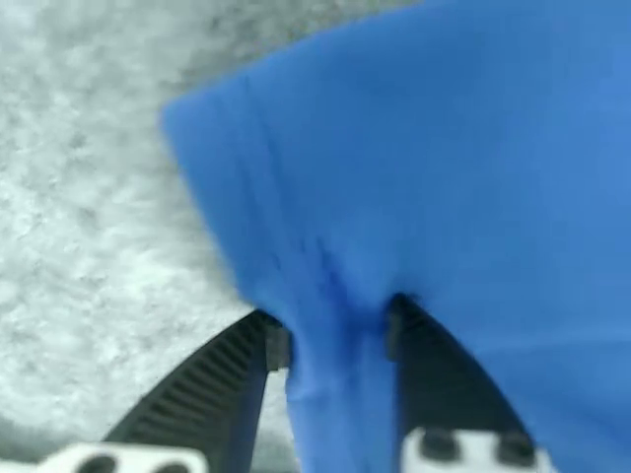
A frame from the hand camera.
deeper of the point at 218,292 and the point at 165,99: The point at 218,292
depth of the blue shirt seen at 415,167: 0.103 metres
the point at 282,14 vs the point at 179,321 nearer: The point at 282,14
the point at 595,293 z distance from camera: 0.119 metres
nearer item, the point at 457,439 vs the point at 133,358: The point at 457,439
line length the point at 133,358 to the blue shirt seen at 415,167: 0.092 metres
